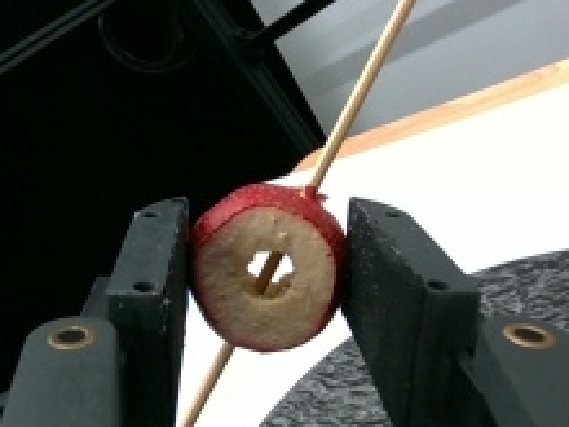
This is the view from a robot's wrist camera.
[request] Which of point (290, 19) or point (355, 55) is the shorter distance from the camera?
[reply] Point (290, 19)
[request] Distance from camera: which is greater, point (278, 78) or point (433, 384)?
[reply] Point (278, 78)
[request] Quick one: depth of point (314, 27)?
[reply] About 5 feet
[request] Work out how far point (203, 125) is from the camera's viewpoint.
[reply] About 5 feet
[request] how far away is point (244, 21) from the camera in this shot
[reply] About 5 feet
